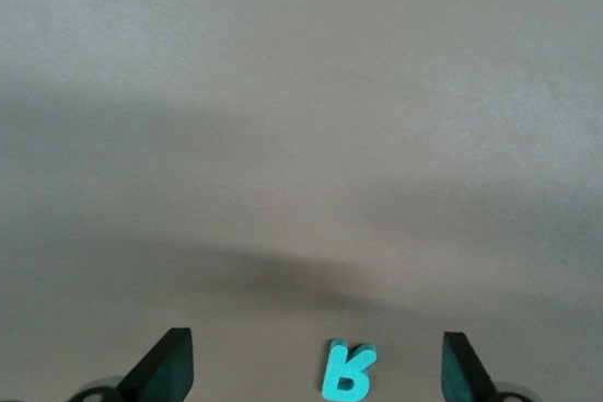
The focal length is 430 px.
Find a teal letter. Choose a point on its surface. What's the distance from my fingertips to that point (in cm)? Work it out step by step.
Where the fingertips would meet: at (318, 352), depth ~ 16.4 cm
Teal letter: at (348, 371), depth ~ 23.3 cm
Ahead = object depth - fingertip depth = 23.3 - 16.4 = 6.9 cm
Right of the fingertips ~ 1.2 cm
Down from the fingertips ~ 3.7 cm
Total distance = sqrt(ahead**2 + right**2 + down**2) = sqrt(6.9**2 + 1.2**2 + 3.7**2) = 7.9 cm
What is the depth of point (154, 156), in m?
0.216
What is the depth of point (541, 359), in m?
0.245
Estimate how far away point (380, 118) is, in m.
0.218
